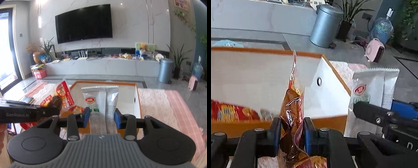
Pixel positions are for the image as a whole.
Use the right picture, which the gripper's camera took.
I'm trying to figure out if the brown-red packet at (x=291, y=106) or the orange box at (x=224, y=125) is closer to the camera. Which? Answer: brown-red packet
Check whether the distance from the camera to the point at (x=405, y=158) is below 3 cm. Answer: No
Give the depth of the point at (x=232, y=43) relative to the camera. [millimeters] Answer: 1090
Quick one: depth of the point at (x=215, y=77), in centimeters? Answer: 40.5
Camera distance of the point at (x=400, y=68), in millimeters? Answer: 2150
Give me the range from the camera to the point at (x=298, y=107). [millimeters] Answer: 139
